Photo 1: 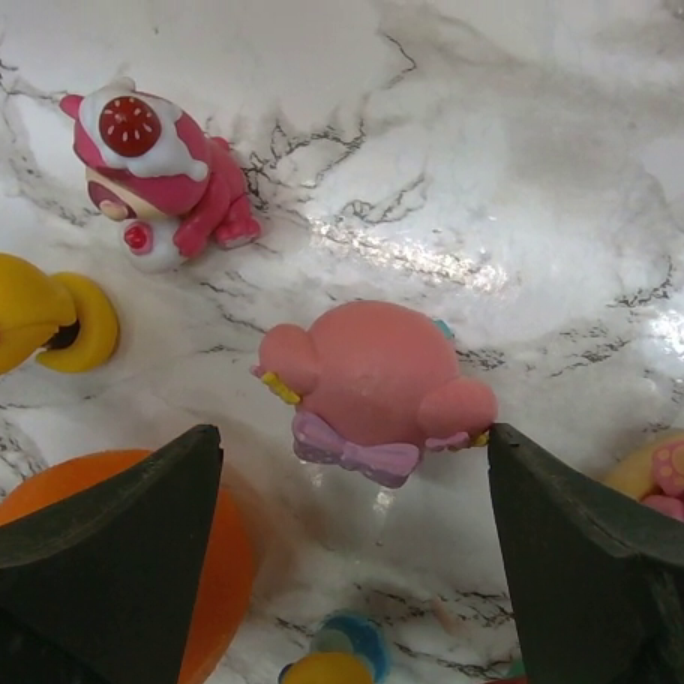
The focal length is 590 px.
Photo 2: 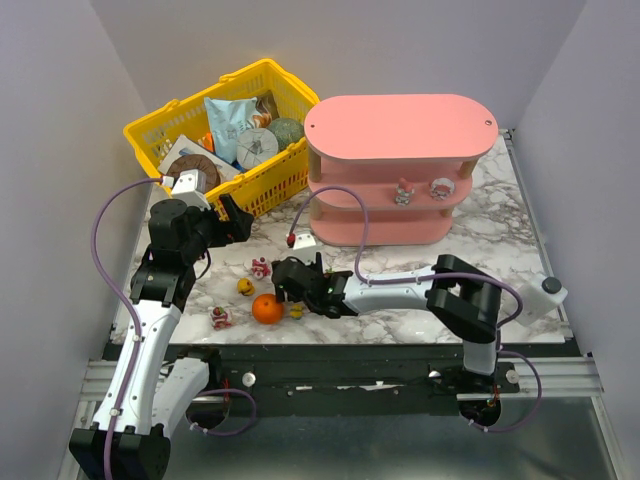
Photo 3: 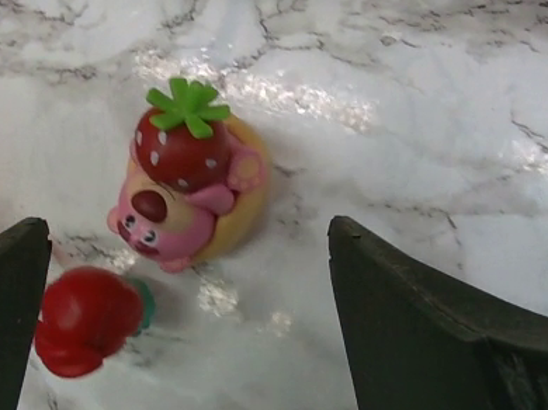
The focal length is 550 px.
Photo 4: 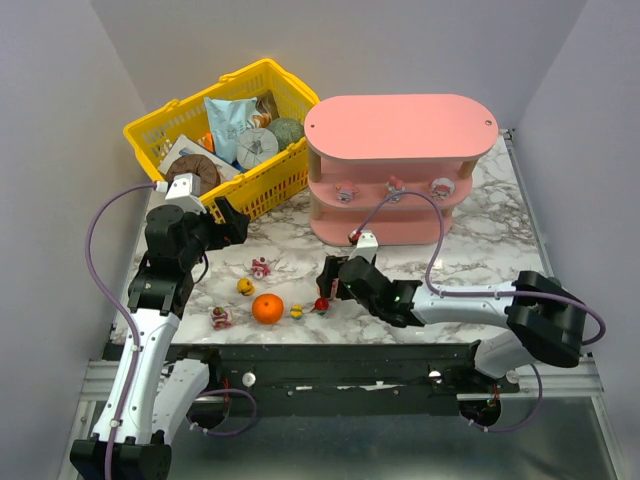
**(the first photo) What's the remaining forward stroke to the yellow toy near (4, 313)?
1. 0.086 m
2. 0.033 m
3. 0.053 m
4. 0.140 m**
2. 0.033 m

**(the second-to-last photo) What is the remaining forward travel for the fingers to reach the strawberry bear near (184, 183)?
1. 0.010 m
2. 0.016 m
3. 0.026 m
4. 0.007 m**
3. 0.026 m

